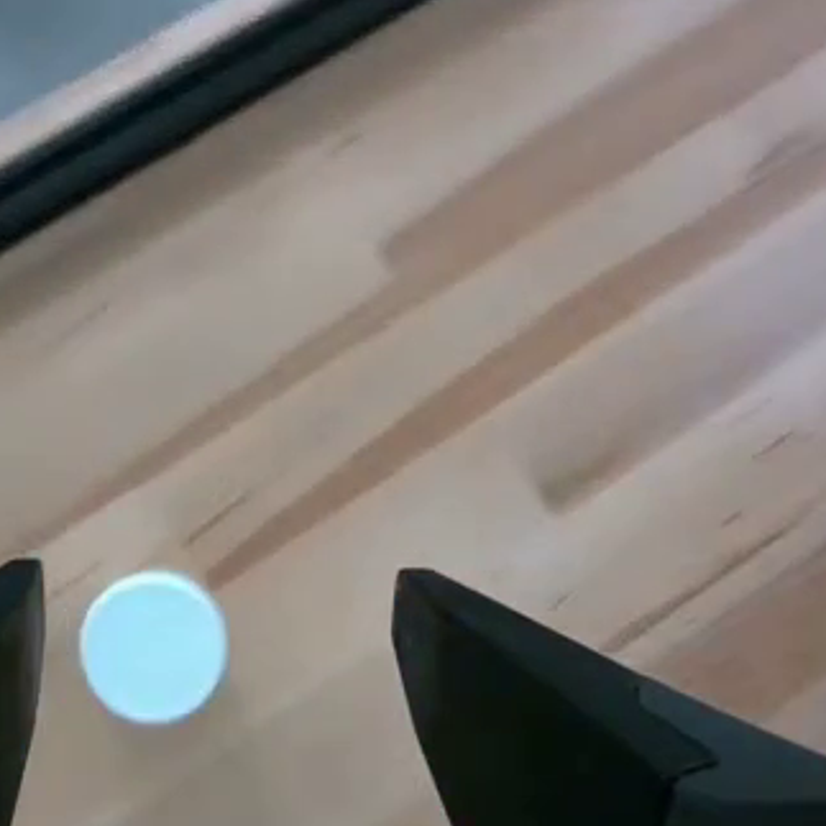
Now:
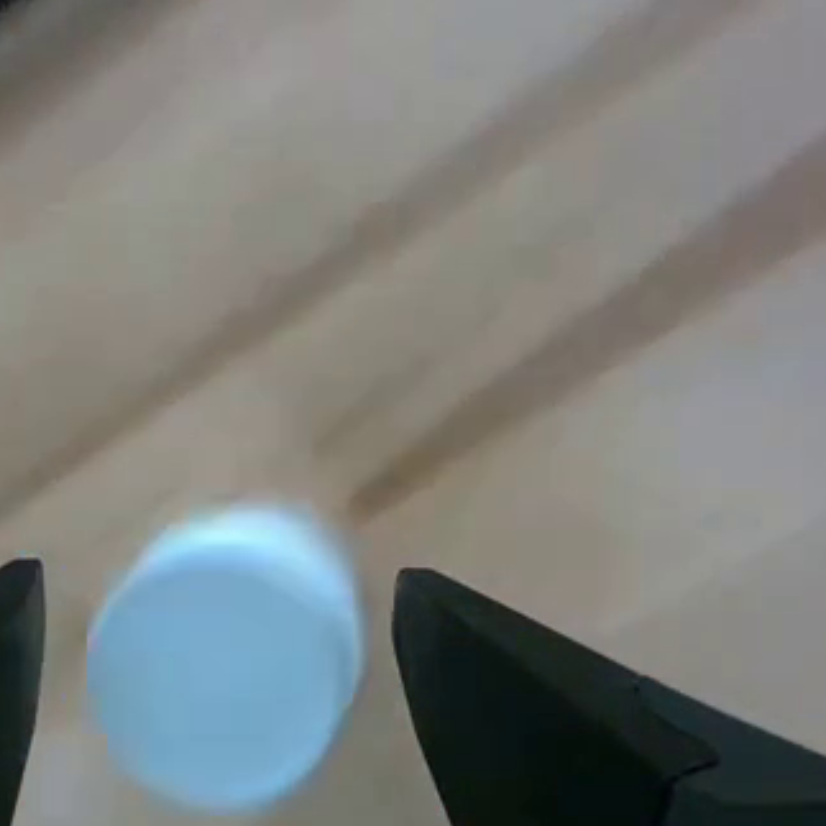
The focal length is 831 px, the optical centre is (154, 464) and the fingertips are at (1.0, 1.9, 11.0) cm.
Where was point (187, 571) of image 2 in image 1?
[125, 604]
